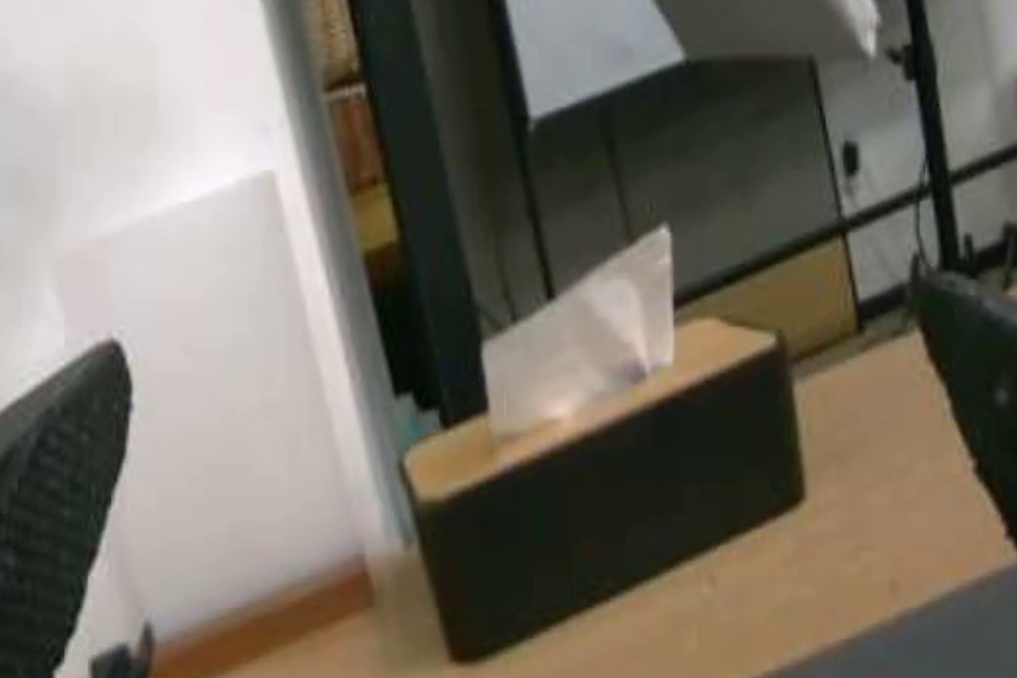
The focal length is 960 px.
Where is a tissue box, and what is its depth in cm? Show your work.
Position in the image: (539, 524)
Edge pixels: (426, 562), (791, 397)
Apparent size = √((791 − 426)² + (562 − 397)²) = 401 px
Physical size ≈ 22.0 cm
Depth = focal length × physical size / apparent size = 960 × 22.0 / 401 = 52.7 cm
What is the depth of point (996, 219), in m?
2.720
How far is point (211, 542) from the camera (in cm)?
70.7
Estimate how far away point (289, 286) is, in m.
0.701
